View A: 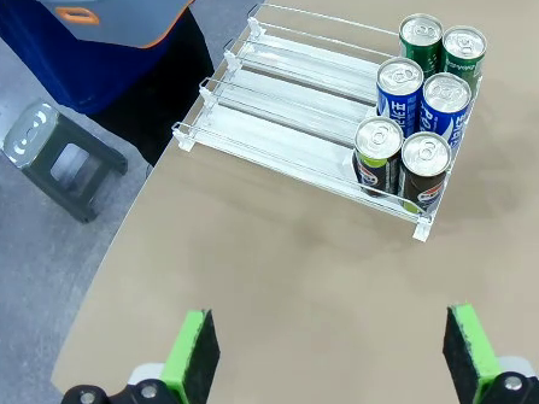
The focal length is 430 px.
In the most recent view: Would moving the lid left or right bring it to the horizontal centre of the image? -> left
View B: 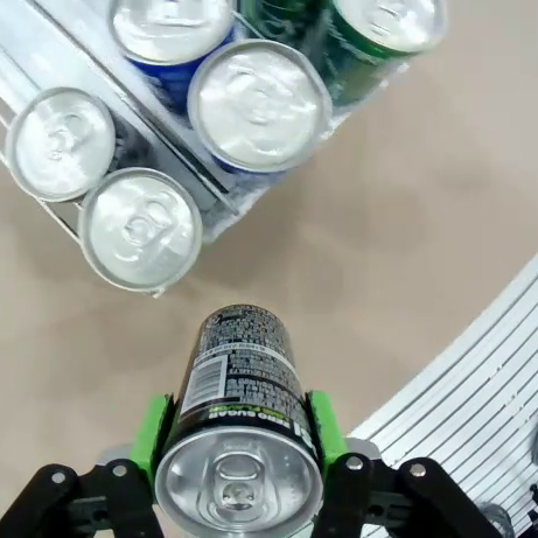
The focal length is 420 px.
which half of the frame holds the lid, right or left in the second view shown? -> left
